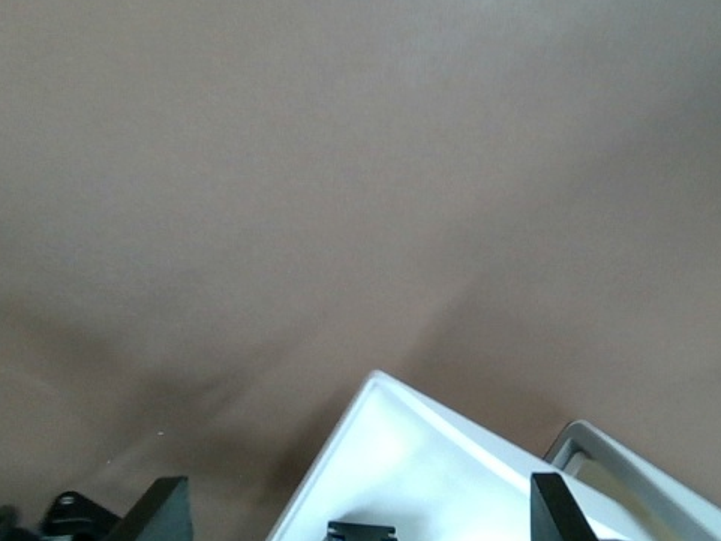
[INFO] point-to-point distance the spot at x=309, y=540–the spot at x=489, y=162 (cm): 22.5
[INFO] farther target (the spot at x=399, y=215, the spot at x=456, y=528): spot at x=399, y=215
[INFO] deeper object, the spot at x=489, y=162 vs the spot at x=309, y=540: spot at x=489, y=162
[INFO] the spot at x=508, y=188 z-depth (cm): 34.2
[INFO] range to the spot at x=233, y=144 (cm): 33.6
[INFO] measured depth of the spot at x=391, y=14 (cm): 33.0
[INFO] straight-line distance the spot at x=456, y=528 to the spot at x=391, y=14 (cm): 27.3
